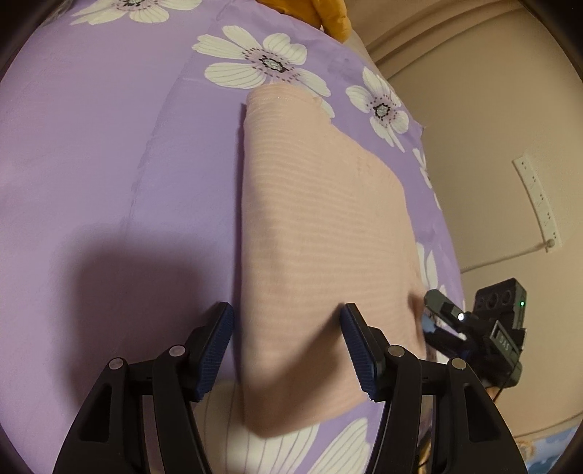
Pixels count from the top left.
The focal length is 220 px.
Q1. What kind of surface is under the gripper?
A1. It is a soft surface covered with a purple sheet that has white flowers on it.

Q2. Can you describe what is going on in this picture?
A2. A black gripper is held over a folded pale pink cloth lying on a purple sheet with white flowers. Part of an orange-yellow object shows at the top edge, and another black device is visible at the right. A plain beige area lies beyond the sheet.

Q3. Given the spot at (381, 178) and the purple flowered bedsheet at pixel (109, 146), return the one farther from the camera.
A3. the spot at (381, 178)

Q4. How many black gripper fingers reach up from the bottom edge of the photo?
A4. Two black gripper fingers reach up from the bottom edge.

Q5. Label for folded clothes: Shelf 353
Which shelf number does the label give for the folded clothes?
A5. Shelf 353

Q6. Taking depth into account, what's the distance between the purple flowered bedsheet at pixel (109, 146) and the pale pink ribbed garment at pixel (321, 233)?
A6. 144 millimeters

